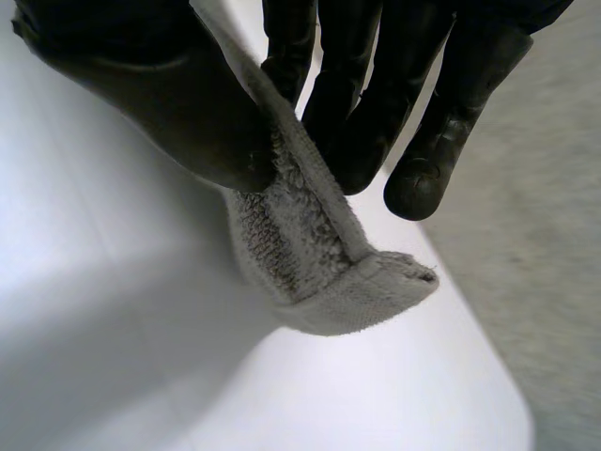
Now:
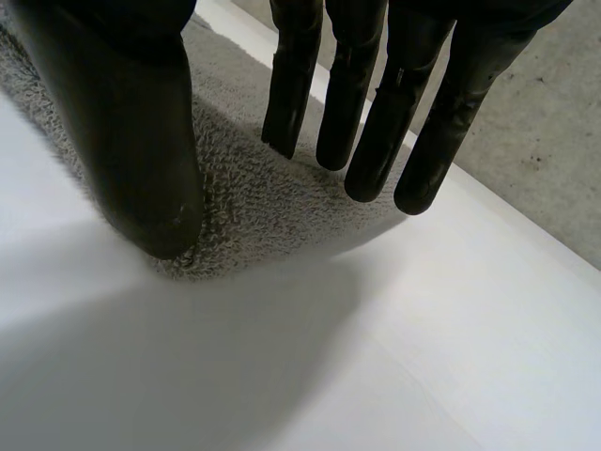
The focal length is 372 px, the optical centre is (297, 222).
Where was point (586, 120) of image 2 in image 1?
[477, 144]
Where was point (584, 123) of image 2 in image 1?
[475, 146]
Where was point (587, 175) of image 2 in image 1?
[463, 190]
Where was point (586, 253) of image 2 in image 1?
[442, 253]
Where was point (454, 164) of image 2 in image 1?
hidden
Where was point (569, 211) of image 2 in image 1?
[441, 216]
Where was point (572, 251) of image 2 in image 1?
[433, 248]
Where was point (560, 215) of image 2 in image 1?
[434, 217]
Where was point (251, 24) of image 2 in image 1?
out of view
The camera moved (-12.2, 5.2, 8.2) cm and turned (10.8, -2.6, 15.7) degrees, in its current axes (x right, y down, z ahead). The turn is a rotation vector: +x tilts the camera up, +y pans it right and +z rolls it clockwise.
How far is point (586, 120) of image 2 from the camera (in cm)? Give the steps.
Same point in image 1: (477, 144)
Lens distortion: small
With the camera's turn undone = (477, 144) rotated by (-10.8, 2.6, -15.7) degrees = (473, 166)
Shift in x = 473 - 586 = -113 px
Pixels from centre = 473 - 297 = 176 px
Depth = (focal length * move right - pixels from centre * move ahead) / shift = (372 * (-12.2) - 176 * 8.2) / (-113) = (-4538.4 - 1443.2) / (-113) = -5981.6 / (-113) = 52.9 cm
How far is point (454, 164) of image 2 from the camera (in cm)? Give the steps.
Same point in image 1: hidden, so can't triangulate
Depth ~ 61.4 cm
